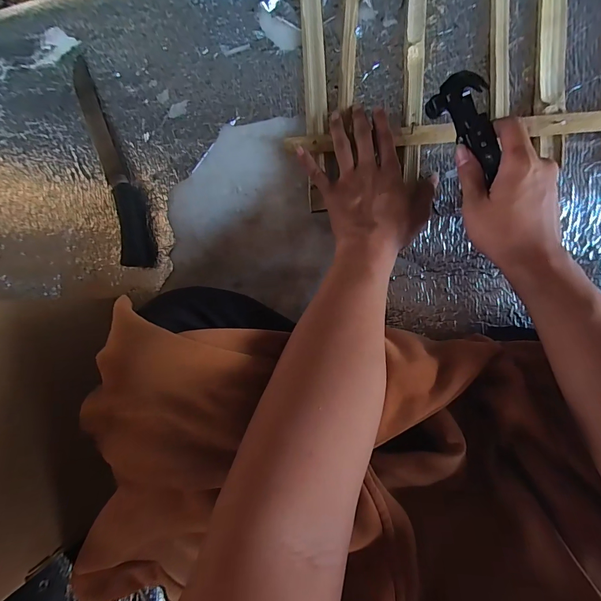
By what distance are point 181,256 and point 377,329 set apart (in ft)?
0.90

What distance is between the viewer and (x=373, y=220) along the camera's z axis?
32.3cm

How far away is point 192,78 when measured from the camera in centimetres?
41.8

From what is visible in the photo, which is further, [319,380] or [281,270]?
[281,270]

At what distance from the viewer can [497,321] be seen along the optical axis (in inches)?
15.71

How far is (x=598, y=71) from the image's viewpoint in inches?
13.92

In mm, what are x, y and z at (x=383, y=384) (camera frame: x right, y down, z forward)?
(62, 63, 251)

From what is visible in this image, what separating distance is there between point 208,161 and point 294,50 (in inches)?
6.59

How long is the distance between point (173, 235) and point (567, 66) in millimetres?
481

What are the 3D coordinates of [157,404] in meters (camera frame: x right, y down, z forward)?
(-0.099, 0.072, 0.234)

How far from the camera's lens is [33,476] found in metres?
0.35

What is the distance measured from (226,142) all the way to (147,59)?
0.17 metres

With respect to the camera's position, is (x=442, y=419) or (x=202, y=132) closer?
(x=442, y=419)

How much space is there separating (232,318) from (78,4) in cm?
51.6

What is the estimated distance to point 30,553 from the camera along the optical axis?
309 mm

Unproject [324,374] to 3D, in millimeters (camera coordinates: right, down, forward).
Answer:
(16, 48, 219)

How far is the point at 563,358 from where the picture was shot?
0.846 ft

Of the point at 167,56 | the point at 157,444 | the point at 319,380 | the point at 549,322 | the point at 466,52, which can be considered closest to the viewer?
the point at 319,380

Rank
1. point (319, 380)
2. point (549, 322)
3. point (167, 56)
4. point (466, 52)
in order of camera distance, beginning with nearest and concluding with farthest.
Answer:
point (319, 380)
point (549, 322)
point (466, 52)
point (167, 56)

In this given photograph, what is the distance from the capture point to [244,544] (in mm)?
160

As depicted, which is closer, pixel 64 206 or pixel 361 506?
pixel 361 506

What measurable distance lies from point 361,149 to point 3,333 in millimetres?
438

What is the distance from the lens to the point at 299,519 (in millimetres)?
170
